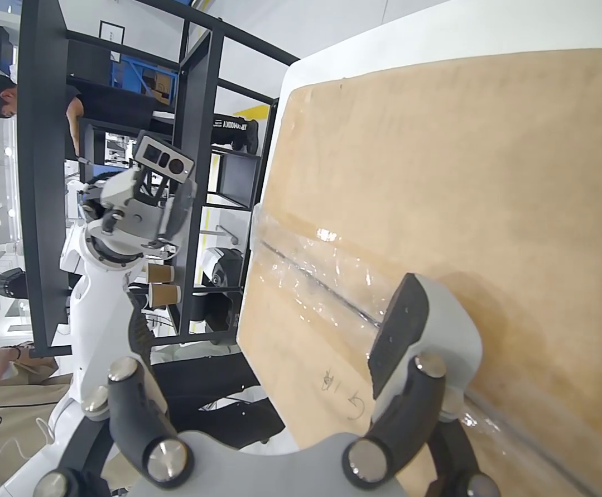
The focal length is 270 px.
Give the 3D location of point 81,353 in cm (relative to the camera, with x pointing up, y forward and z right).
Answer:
(-14.5, 33.5, -30.0)

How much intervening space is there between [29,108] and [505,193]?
2.330ft

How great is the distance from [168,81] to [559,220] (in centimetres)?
321.4

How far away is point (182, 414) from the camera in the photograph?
30.07 inches

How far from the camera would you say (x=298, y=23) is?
1586 mm

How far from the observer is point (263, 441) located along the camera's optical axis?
0.901 m

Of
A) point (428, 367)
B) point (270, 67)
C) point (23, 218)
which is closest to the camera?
point (428, 367)

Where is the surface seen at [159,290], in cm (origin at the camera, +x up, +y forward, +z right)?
(-13.0, 75.2, -41.4)

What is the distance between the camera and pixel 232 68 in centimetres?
218.2

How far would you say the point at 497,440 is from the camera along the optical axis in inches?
3.58

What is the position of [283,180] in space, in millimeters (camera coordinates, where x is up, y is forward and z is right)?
(51, 218, -15)

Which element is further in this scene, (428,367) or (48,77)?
(48,77)

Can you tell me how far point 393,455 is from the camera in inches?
2.28

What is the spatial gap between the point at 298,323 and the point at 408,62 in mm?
312

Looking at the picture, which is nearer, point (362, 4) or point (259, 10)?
point (362, 4)

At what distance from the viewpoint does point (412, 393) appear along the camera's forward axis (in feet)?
0.225

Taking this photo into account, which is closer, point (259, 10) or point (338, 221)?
point (338, 221)

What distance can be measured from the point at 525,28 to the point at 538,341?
0.272 m

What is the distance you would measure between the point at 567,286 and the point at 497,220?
2.9 centimetres

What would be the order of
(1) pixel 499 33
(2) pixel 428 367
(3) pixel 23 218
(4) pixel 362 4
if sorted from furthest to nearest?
1. (4) pixel 362 4
2. (3) pixel 23 218
3. (1) pixel 499 33
4. (2) pixel 428 367

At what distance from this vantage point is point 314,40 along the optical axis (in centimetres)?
146.7

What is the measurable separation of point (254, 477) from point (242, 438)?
98.2 centimetres

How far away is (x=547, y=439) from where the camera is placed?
8.0cm
